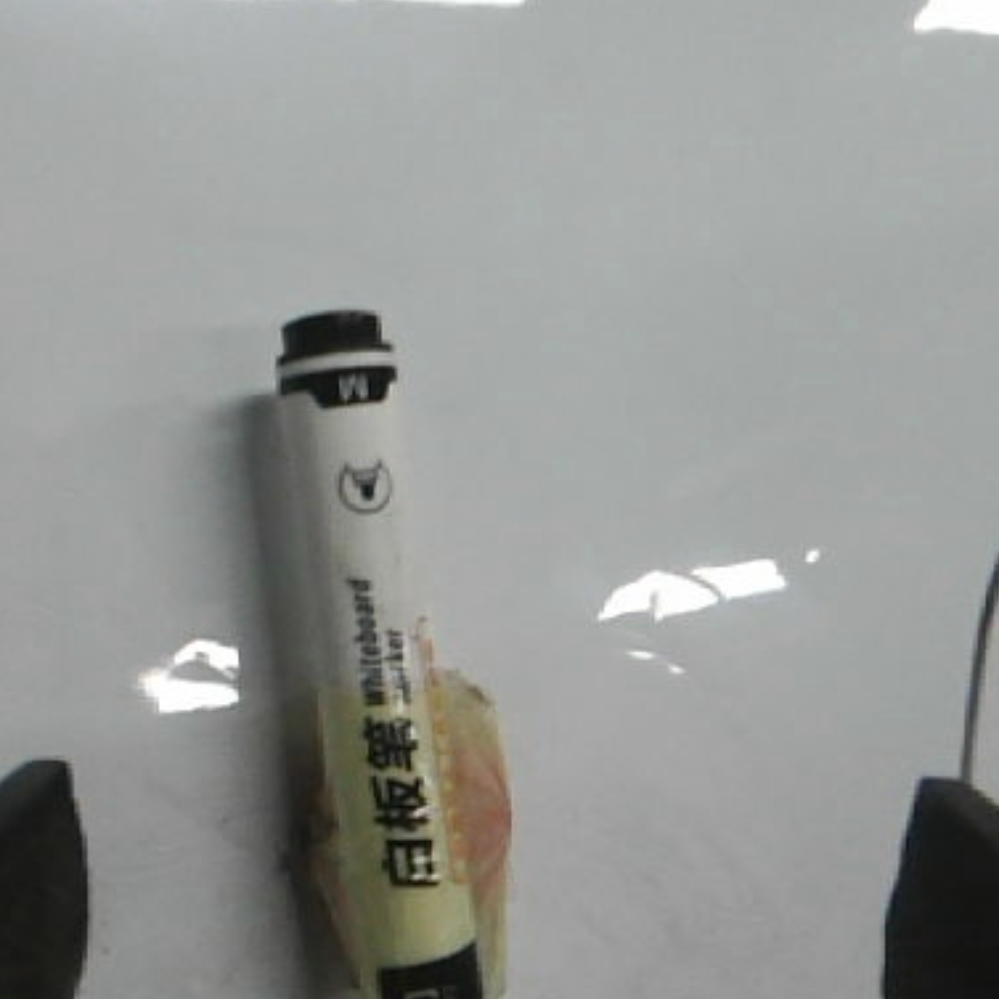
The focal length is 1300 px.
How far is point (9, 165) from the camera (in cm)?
17.4
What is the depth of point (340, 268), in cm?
19.4
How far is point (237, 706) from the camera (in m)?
0.183
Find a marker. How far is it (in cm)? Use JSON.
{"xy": [401, 849], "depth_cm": 16.2}
